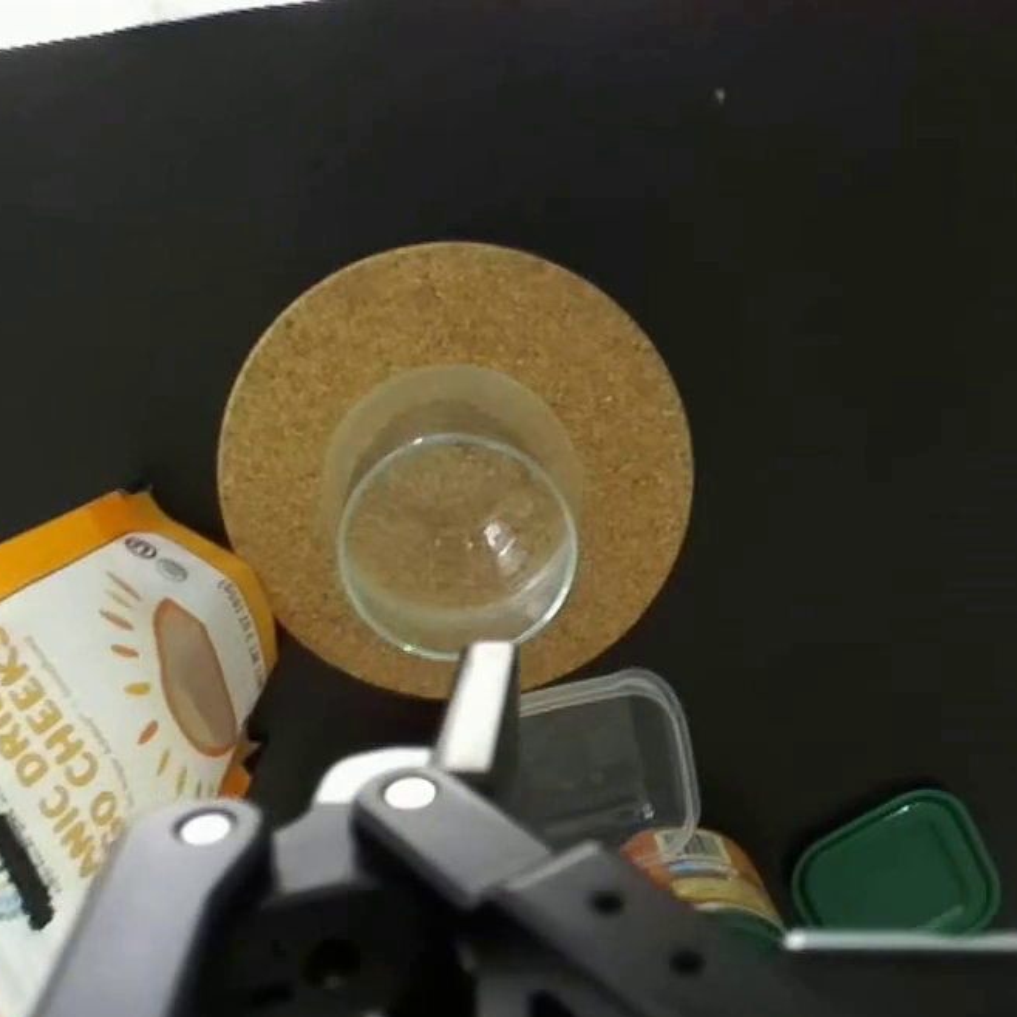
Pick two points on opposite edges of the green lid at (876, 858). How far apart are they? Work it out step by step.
Actual size ~ 9.3 cm
Edges: (802, 855), (990, 865)
Size in the image = sqrt((990 - 802)**2 + (865 - 855)**2) = 188 px
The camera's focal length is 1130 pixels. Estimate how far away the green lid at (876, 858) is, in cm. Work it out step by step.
Depth = focal length * actual size / size in the image = 1130 * 9.3 / 188 = 55.9 cm
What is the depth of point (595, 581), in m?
0.459
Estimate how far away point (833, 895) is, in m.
0.528
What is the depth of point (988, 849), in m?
0.541
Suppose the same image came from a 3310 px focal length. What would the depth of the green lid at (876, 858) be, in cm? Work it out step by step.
Depth = focal length * actual size / size in the image = 3310 * 9.3 / 188 = 163.7 cm
